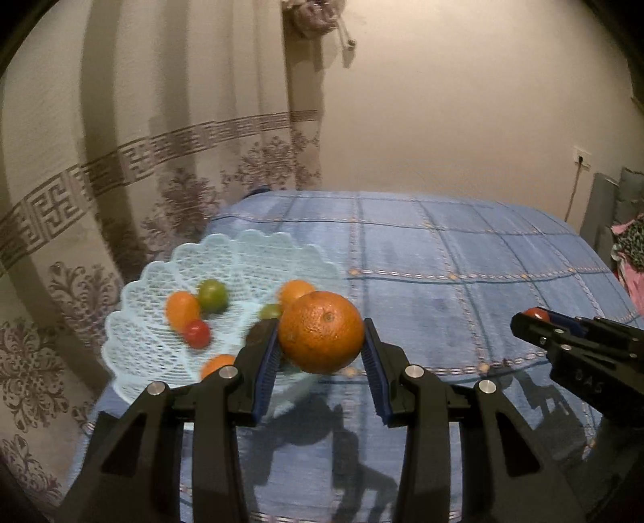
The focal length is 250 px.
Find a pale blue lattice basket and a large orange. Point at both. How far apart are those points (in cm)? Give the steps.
Pale blue lattice basket: at (148, 342), depth ≈ 18.5 cm
Large orange: at (320, 331), depth ≈ 9.8 cm
Offset across the image ≈ 16.9 cm
Depth offset = 18.5 - 9.8 = 8.7 cm
Total distance = sqrt(offset across the image^2 + depth offset^2) = sqrt(16.9^2 + 8.7^2) = 19.0 cm
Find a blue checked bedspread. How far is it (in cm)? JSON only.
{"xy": [442, 257], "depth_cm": 31.2}
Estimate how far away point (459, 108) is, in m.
0.82
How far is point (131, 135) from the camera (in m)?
0.19
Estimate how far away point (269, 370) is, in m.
0.09
